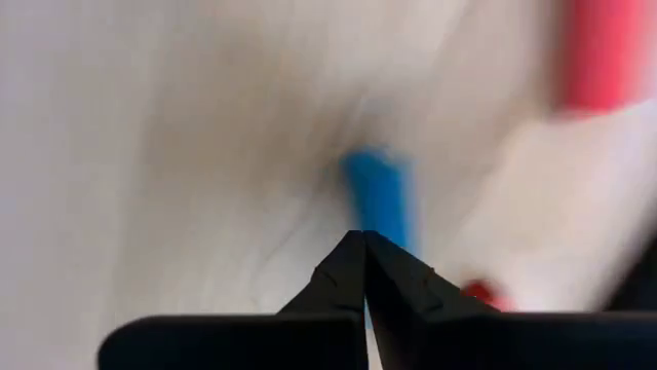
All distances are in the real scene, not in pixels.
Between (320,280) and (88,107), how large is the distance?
9.5 centimetres

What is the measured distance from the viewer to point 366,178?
0.12 m

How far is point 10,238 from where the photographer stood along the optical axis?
11.4cm

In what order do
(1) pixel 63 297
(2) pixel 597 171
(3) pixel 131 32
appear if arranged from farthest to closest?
(2) pixel 597 171
(1) pixel 63 297
(3) pixel 131 32

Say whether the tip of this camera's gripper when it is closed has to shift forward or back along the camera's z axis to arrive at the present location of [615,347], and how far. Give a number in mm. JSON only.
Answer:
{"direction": "back", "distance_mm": 74}

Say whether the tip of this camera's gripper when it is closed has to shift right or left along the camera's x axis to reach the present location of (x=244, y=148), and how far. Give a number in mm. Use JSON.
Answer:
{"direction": "left", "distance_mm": 42}

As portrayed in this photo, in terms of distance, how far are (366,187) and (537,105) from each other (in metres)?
0.08

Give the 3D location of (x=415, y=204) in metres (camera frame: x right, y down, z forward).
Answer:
(0.037, 0.007, 0.143)

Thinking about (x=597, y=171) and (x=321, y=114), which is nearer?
(x=321, y=114)

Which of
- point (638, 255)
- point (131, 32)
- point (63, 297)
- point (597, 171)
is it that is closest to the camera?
point (131, 32)

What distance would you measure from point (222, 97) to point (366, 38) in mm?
54

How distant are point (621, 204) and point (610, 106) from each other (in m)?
0.07

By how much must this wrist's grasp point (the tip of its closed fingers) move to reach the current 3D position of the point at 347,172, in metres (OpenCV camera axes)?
(-0.004, -0.024, 0.022)

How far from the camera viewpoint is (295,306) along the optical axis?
0.197 ft

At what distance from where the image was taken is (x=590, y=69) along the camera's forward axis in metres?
0.12

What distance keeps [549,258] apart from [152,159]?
7.49 inches

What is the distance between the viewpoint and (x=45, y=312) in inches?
4.95

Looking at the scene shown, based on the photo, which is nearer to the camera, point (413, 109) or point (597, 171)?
point (413, 109)

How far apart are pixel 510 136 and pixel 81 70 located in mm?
160

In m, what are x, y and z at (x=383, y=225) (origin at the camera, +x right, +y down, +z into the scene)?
(0.020, 0.015, 0.125)

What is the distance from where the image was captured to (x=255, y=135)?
119 millimetres

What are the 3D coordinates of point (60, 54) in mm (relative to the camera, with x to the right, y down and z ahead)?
(-82, -40, 99)

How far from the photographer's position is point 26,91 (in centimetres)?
10.0

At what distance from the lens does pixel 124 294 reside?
0.426 ft

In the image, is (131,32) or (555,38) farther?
(555,38)

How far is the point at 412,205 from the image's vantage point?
14.3 centimetres

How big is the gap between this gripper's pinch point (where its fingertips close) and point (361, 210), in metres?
0.02
